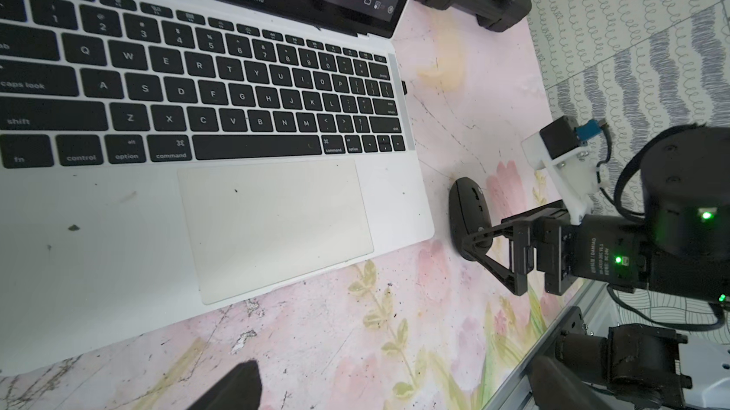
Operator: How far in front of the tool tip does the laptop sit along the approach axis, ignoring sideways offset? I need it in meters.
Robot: 0.13
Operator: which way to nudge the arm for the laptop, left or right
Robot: left
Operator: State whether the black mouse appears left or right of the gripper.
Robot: right
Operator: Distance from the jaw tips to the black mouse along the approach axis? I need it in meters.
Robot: 0.24
